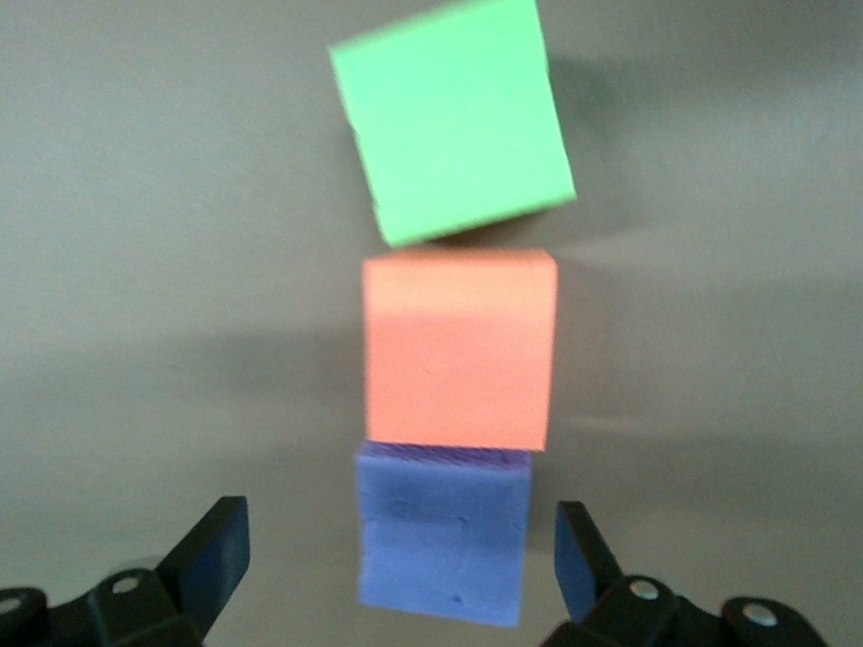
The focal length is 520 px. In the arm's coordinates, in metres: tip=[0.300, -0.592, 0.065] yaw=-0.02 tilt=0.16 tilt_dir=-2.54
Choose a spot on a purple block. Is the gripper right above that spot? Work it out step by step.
Purple block: pixel (442, 537)
Spot straight below the gripper: (410, 505)
Gap right in the image ≈ 0.011 m
Gap up in the image ≈ -0.012 m
Image right, in the arm's axes = (cos(yaw), sin(yaw)) = (cos(-0.02), sin(-0.02)) = (1.000, -0.020)
Image up, in the arm's axes = (-sin(yaw), cos(yaw)) = (0.020, 1.000)
Move = gap right * image right + gap up * image up = 0.011 * (1.000, -0.020) + (-0.012) * (0.020, 1.000) = (0.011, -0.012) m
Goal = tip + move = (0.300, -0.592) + (0.011, -0.012) = (0.311, -0.604) m
Distance to move = sqrt(0.011^2 + (-0.012)^2) = 0.016 m
Lined up (within 0.02 m)? 0.016 < 0.02, so yes
